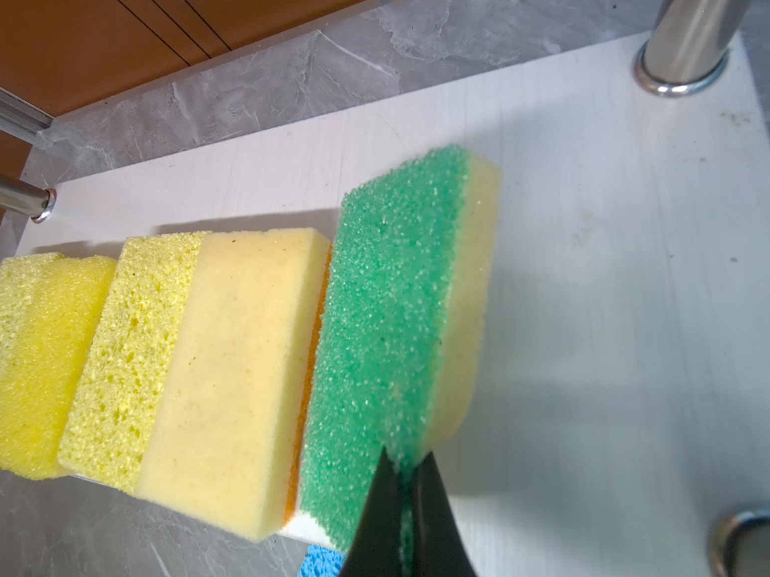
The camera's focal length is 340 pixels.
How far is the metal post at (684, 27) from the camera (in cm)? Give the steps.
True span ≈ 2.5 cm
Edges: (658, 16), (727, 46)
Span in pixels = √((727 - 658)² + (46 - 16)²) = 75 px
Depth = focal length · true span / span in pixels = 340 · 2.5 / 75 = 11.3 cm
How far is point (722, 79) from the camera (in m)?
0.12
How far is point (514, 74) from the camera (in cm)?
15.8
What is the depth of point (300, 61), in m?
0.33
